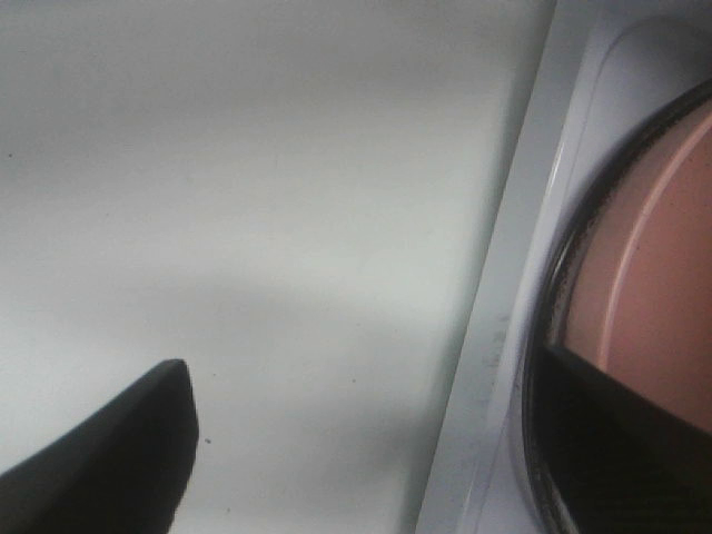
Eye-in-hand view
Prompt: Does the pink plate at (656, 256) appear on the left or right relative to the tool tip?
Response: right

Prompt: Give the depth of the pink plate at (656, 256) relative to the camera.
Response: around 206 millimetres

